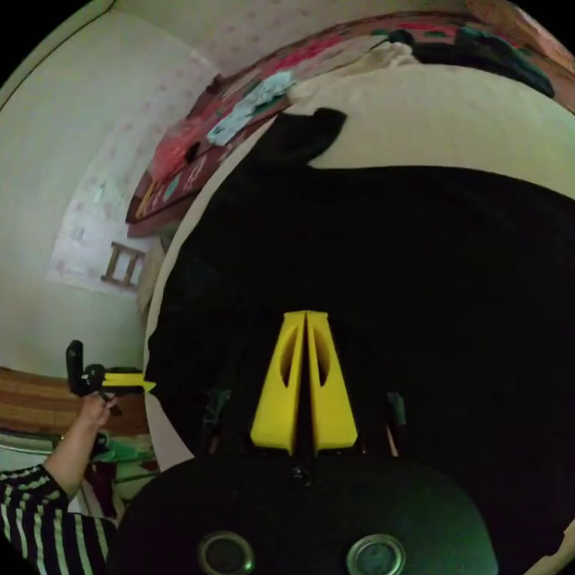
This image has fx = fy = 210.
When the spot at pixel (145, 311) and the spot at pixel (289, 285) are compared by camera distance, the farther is the spot at pixel (145, 311).
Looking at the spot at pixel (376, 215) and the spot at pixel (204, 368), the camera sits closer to the spot at pixel (376, 215).
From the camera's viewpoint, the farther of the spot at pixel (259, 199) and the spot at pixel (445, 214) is the spot at pixel (259, 199).
